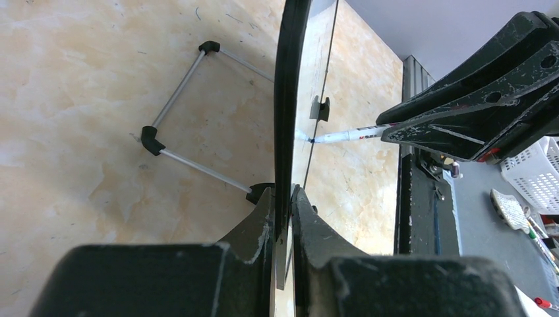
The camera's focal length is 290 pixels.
Estimate how far from the lens pixel (x=361, y=51) is. Tell me briefly.
58.1 cm, roughly.
Please give distance of pixel (x=361, y=51) from pixel (x=324, y=206). Tell me briefly.
Roughly 39.1 cm in a straight line.
From this vantage point, how far off is pixel (x=349, y=107)? Tell me briefly.
Estimated at 45.1 cm.
Does pixel (x=324, y=206) fall at a range of less than 20 cm from the camera? (yes/no)
No.
Looking at this photo, would you say pixel (x=542, y=214) is nearer to the camera than pixel (x=490, y=82)? (yes/no)
No.
Quick one: depth of pixel (x=249, y=139)? Tell me briefly.
29.8 cm or so.
Determine whether pixel (x=542, y=55) is positioned at a distance of less than 40 cm from the camera. (yes/no)
Yes.
What's the as-the-crow-flies distance from pixel (x=542, y=214) to pixel (x=490, y=82)? Tell me briefly.
Close to 91.8 cm.
